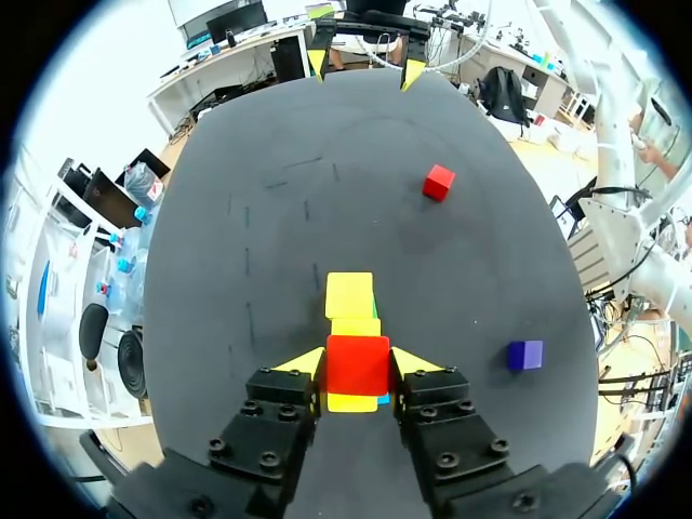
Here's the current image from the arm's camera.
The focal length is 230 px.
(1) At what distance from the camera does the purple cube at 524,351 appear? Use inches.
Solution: 6.9 in
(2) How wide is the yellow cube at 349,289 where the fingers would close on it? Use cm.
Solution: 3.0 cm
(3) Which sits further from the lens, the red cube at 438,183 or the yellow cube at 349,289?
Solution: the red cube
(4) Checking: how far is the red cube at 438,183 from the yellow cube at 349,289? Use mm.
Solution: 187 mm
